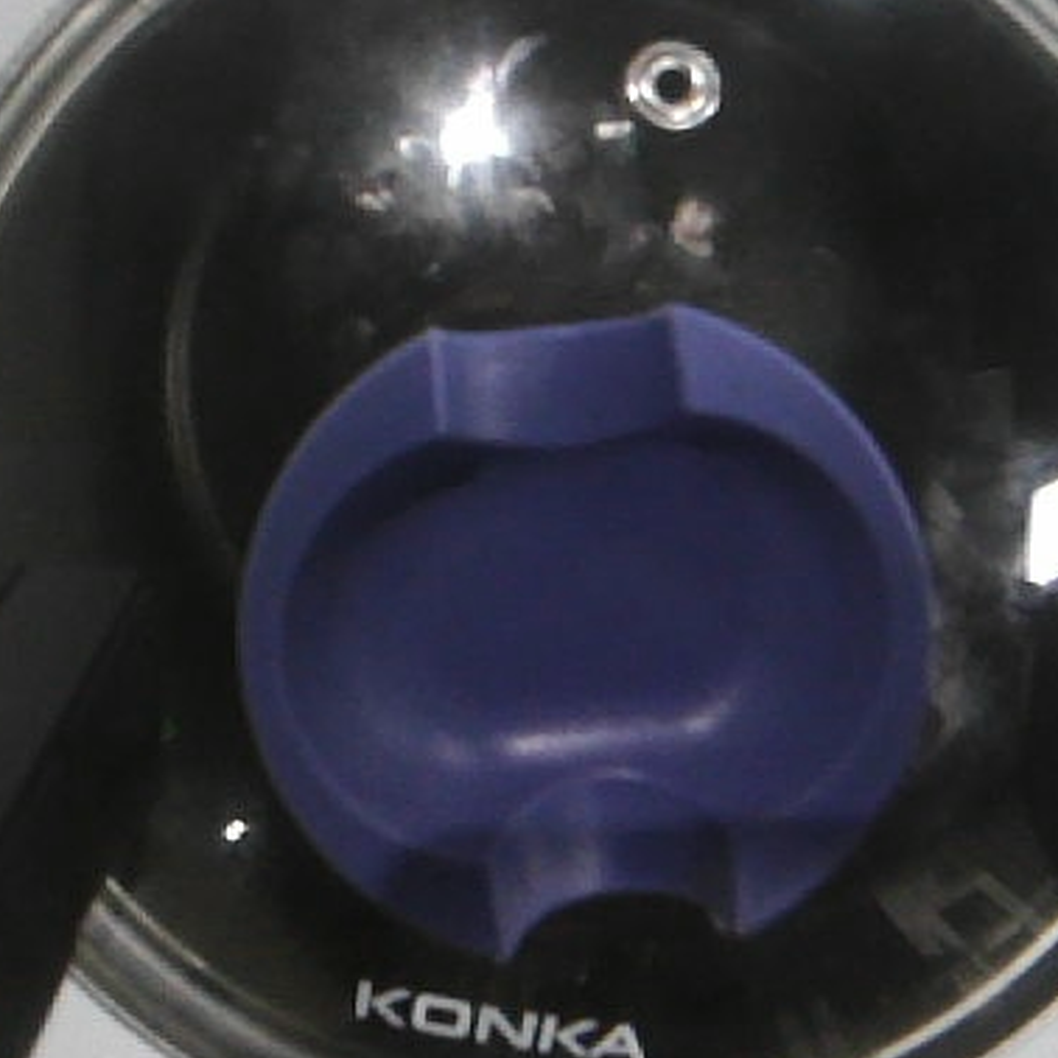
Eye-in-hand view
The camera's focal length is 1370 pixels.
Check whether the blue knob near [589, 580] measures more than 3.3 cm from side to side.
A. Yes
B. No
A
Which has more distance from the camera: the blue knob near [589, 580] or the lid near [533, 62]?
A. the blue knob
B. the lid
B
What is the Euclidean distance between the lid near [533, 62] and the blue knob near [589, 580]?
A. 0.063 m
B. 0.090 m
A
